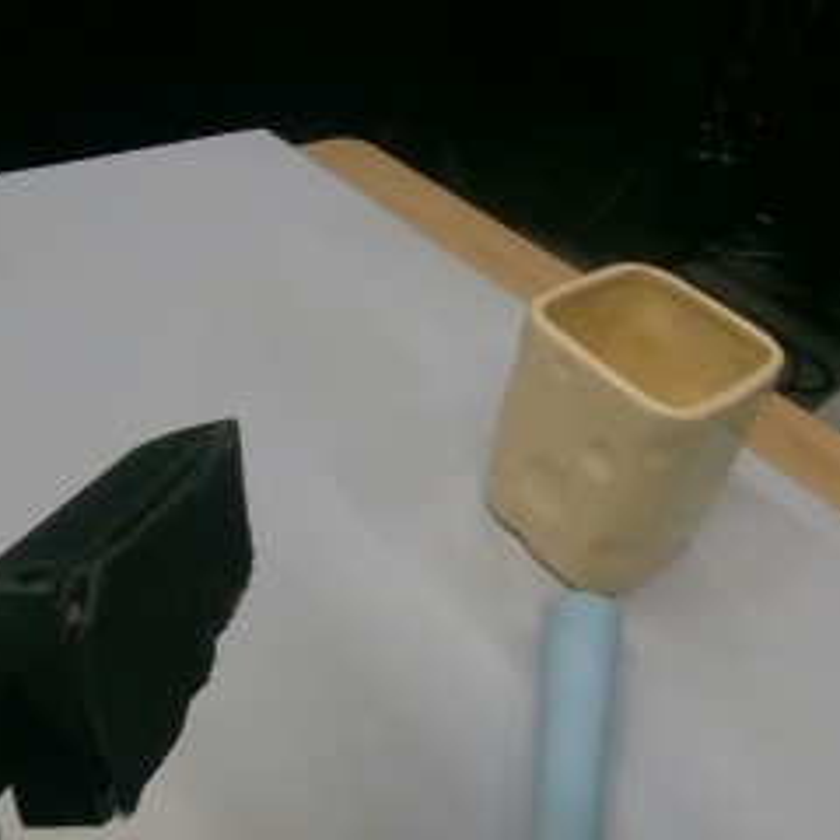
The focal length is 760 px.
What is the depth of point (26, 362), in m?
0.38
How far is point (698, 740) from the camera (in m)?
0.29
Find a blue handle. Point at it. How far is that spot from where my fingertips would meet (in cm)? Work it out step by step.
Where the fingertips would meet: pixel (549, 463), depth ~ 11.2 cm
Blue handle: pixel (575, 712), depth ~ 26.5 cm
Ahead = object depth - fingertip depth = 26.5 - 11.2 = 15.3 cm
Right of the fingertips ~ 2.1 cm
Down from the fingertips ~ 9.6 cm
Total distance = sqrt(ahead**2 + right**2 + down**2) = sqrt(15.3**2 + 2.1**2 + 9.6**2) = 18.2 cm
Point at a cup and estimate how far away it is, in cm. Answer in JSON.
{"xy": [631, 425], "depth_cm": 26.6}
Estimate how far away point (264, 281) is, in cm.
46.4
